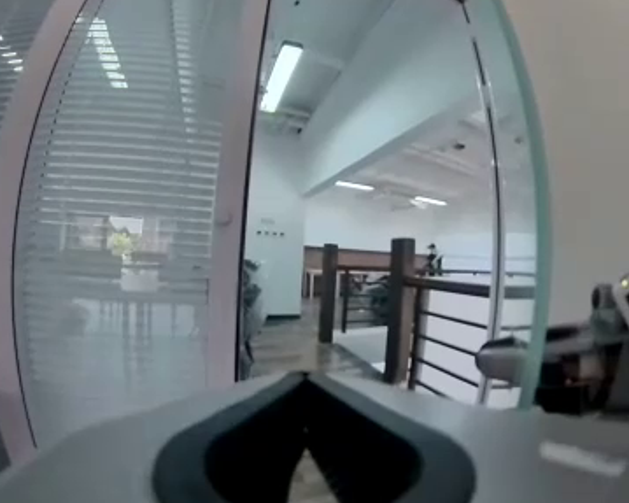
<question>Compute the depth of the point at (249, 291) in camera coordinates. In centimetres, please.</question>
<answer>approx. 159.9cm</answer>
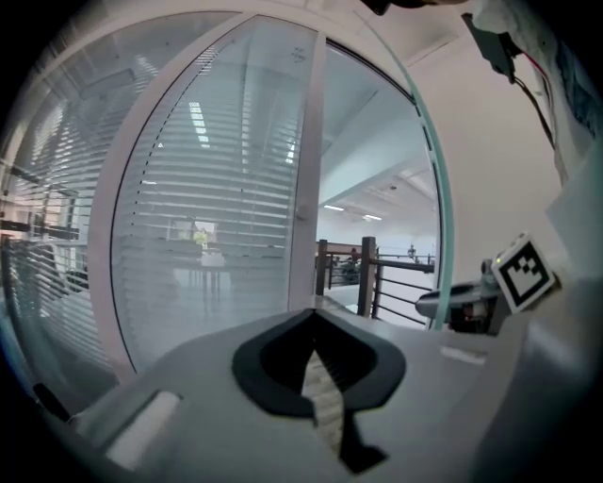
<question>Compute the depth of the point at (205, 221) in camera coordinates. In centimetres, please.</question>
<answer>approx. 21.9cm</answer>
